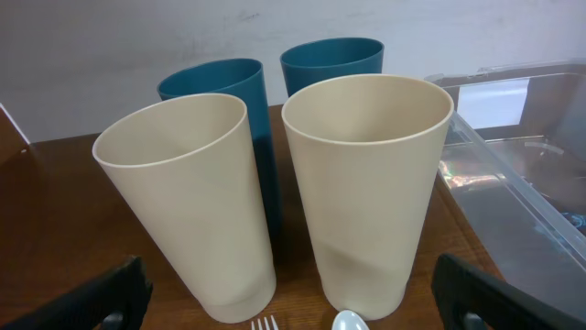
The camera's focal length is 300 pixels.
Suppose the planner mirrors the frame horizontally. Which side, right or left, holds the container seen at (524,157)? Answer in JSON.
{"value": "left"}
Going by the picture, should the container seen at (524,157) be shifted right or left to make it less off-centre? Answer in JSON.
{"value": "left"}
